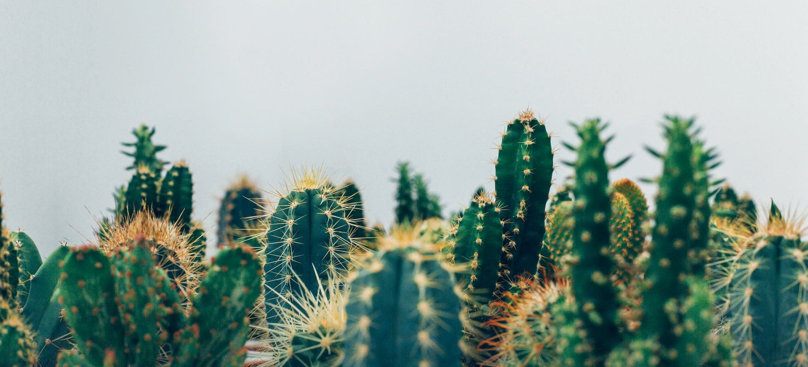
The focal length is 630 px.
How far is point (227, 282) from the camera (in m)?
0.279
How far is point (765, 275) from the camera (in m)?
0.273
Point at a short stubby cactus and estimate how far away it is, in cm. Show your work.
Pixel: (524, 190)
Edge pixels: (520, 274), (527, 110)
Span in pixels = √((527 − 520)² + (274 − 110)²) = 164 px
True span ≈ 9.6 cm
Distance = focal length × true span ÷ span in pixels = 630 × 9.6 ÷ 164 = 36.9 cm
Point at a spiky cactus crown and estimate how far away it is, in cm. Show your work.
Pixel: (159, 246)
Edge pixels: (111, 223), (201, 270)
Span in pixels = √((201 − 111)² + (270 − 223)²) = 102 px
True span ≈ 5.8 cm
Distance = focal length × true span ÷ span in pixels = 630 × 5.8 ÷ 102 = 35.8 cm
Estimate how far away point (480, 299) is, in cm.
34.7
